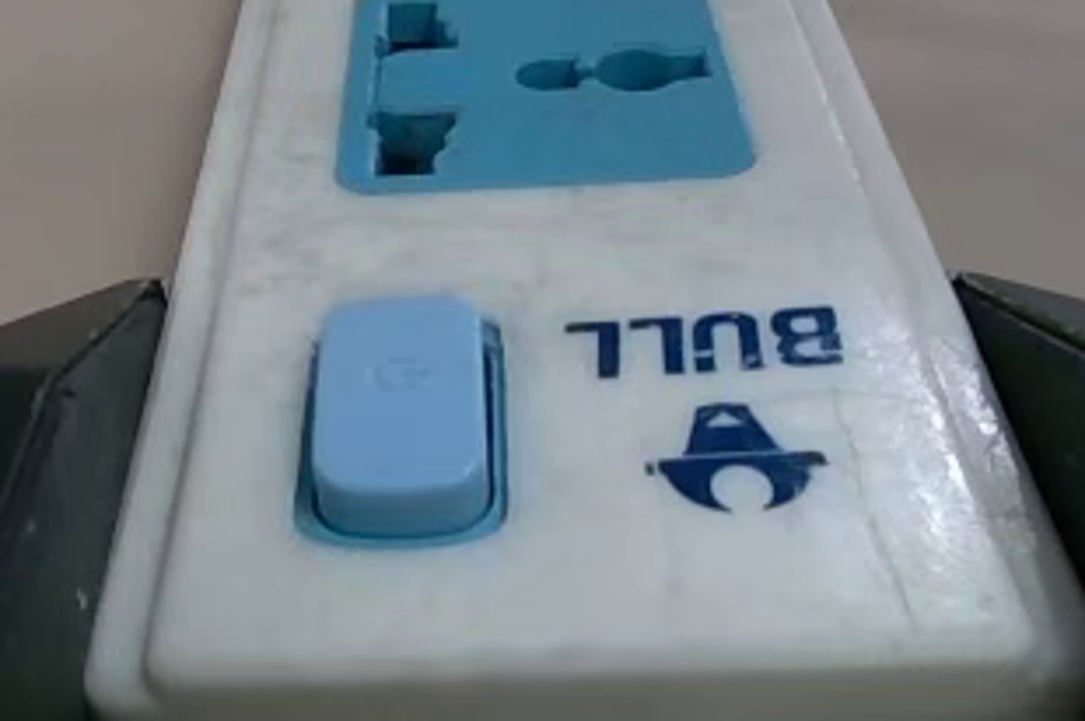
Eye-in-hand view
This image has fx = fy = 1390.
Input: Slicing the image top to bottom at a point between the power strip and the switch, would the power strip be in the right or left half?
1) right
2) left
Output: 1) right
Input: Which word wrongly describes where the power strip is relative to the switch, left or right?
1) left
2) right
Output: 1) left
